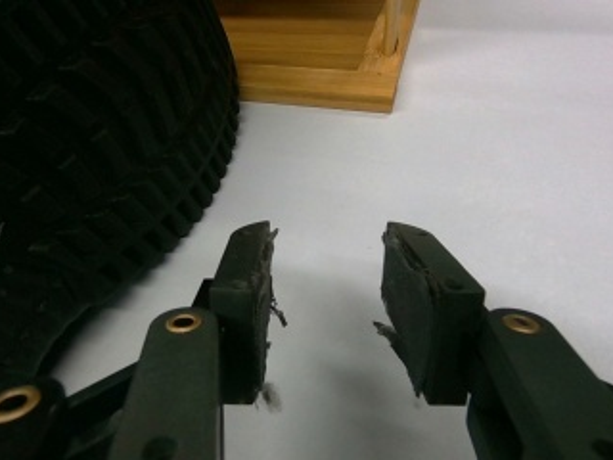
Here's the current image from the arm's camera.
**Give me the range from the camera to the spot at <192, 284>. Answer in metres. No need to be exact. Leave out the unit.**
0.15

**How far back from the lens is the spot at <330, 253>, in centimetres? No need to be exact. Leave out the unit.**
15

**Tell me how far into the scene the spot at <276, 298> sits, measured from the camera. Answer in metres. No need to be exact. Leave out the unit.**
0.15

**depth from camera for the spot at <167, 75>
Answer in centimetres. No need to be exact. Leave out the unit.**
15

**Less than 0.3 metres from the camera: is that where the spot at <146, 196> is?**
yep

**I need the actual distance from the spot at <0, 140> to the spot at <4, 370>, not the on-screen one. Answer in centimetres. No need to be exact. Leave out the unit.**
6

